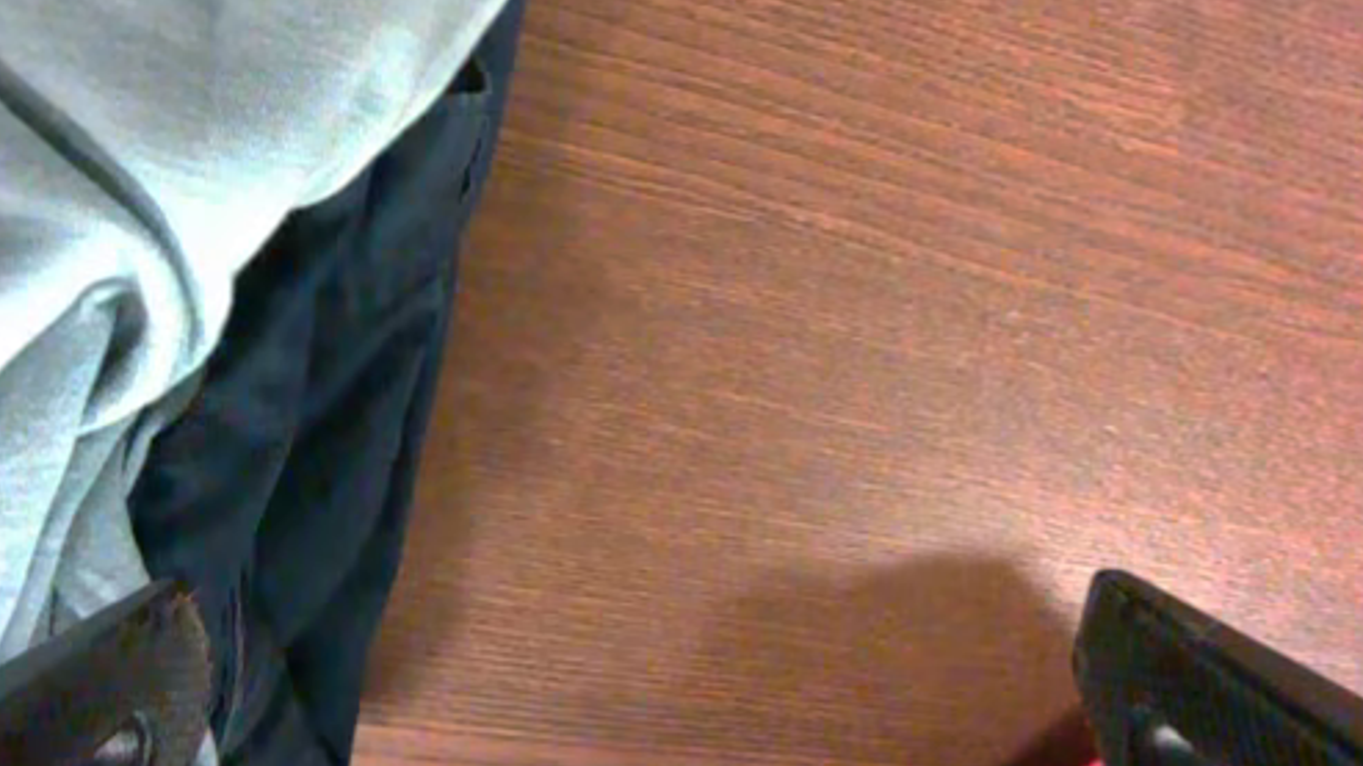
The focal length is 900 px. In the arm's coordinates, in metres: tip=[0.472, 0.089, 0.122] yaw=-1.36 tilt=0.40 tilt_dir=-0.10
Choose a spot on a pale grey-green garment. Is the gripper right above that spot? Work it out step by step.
Pale grey-green garment: pixel (40, 167)
Going straight down, the gripper lands at: (576, 401)
Gap right in the picture ≈ -0.076 m
Gap up in the picture ≈ 0.049 m
Picture right, in the arm's axes = (cos(yaw), sin(yaw)) = (cos(-1.36), sin(-1.36)) = (0.209, -0.978)
Picture up, in the arm's axes = (-sin(yaw), cos(yaw)) = (0.978, 0.209)
Move = gap right × picture right + gap up × picture up = -0.076 × (0.209, -0.978) + 0.049 × (0.978, 0.209) = (0.032, 0.085) m
Goal = tip + move = (0.472, 0.089) + (0.032, 0.085) = (0.504, 0.174) m
Distance to move = √(0.032² + 0.085²) = 0.091 m
Lined up (within 0.02 m)? 0.091 ≥ 0.02, so no
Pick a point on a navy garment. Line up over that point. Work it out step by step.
Navy garment: pixel (316, 443)
Going straight down, the gripper lands at: (576, 401)
Gap right in the picture ≈ -0.054 m
Gap up in the picture ≈ -0.002 m
Picture right, in the arm's axes = (cos(yaw), sin(yaw)) = (cos(-1.36), sin(-1.36)) = (0.209, -0.978)
Picture up, in the arm's axes = (-sin(yaw), cos(yaw)) = (0.978, 0.209)
Move = gap right × picture right + gap up × picture up = -0.054 × (0.209, -0.978) + (-0.002) × (0.978, 0.209) = (-0.013, 0.052) m
Goal = tip + move = (0.472, 0.089) + (-0.013, 0.052) = (0.459, 0.141) m
Distance to move = √((-0.013)² + 0.052²) = 0.054 m
Lined up already (within 0.02 m)? 0.054 ≥ 0.02, so no
